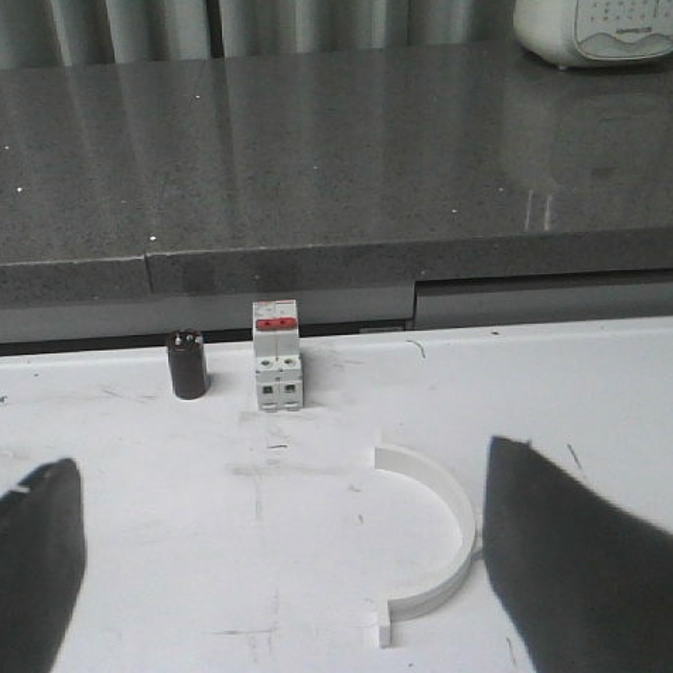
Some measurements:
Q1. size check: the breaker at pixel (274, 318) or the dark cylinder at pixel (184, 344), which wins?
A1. the breaker

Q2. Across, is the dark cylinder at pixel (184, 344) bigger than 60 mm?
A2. no

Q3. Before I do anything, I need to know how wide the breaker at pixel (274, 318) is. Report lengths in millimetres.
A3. 33 mm

